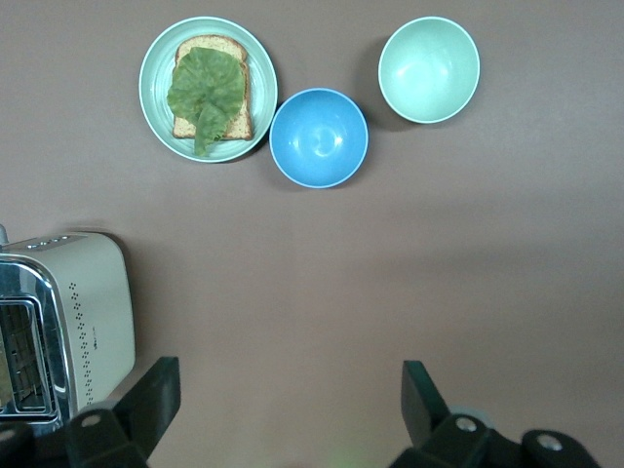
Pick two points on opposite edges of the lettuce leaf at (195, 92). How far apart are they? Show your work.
Real span ≈ 10.2 cm
Opposite edges: (173, 78), (233, 117)
Apparent span = √((233 - 173)² + (117 - 78)²) = 72 px
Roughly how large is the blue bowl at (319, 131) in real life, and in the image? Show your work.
Real span ≈ 13.4 cm
Opposite edges: (318, 88), (318, 187)
Apparent span = 187 - 88 = 99 px
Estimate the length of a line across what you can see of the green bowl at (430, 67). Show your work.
Real span ≈ 13.4 cm
Opposite edges: (378, 70), (479, 70)
Apparent span = 479 - 378 = 101 px
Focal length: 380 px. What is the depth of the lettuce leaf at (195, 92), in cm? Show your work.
Depth = focal length × real span / apparent span = 380 × 10.2 / 72 = 53.8 cm
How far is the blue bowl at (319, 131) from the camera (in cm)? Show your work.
Depth = focal length × real span / apparent span = 380 × 13.4 / 99 = 51.4 cm
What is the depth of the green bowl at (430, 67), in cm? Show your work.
Depth = focal length × real span / apparent span = 380 × 13.4 / 101 = 50.4 cm
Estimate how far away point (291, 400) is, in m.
0.647
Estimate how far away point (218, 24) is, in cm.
52.7
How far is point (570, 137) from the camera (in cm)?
56.4
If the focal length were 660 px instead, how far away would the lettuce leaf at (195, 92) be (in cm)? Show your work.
Depth = focal length × real span / apparent span = 660 × 10.2 / 72 = 93.5 cm
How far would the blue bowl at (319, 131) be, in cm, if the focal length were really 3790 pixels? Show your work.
Depth = focal length × real span / apparent span = 3790 × 13.4 / 99 = 513.0 cm
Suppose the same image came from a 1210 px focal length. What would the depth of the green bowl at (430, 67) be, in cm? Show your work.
Depth = focal length × real span / apparent span = 1210 × 13.4 / 101 = 160.5 cm
